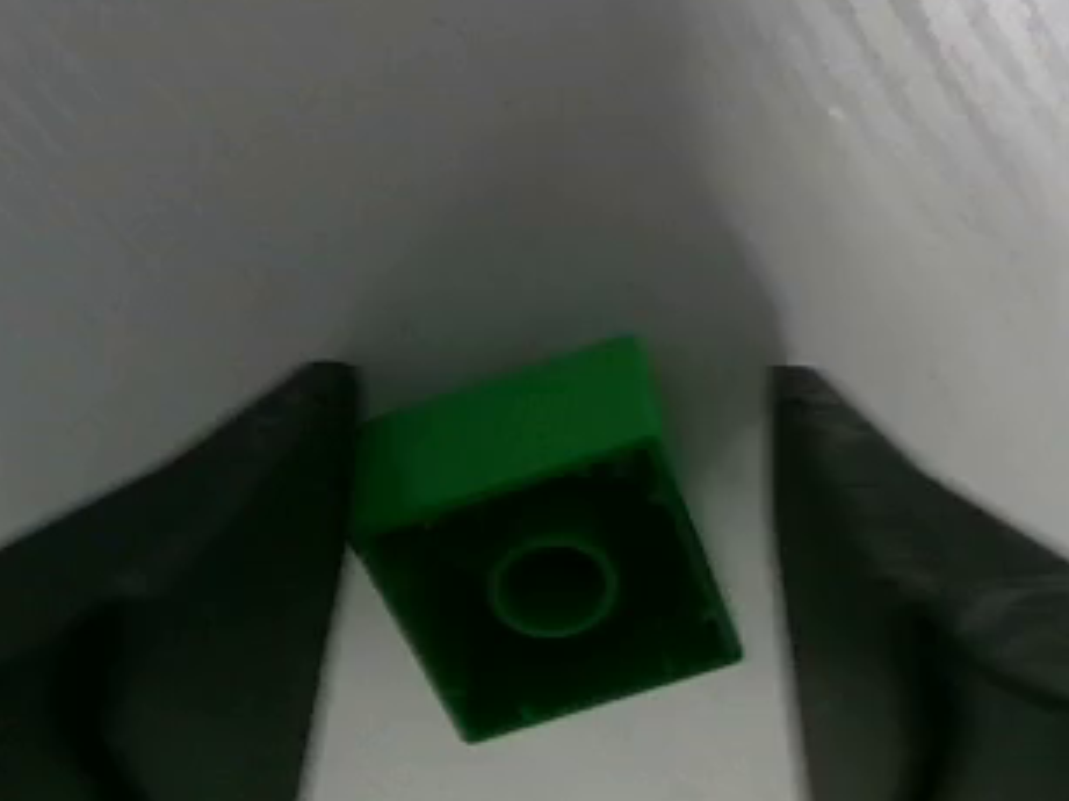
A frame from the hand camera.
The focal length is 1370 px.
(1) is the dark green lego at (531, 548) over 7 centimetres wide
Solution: nope
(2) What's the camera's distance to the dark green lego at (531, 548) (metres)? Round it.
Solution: about 0.14 metres
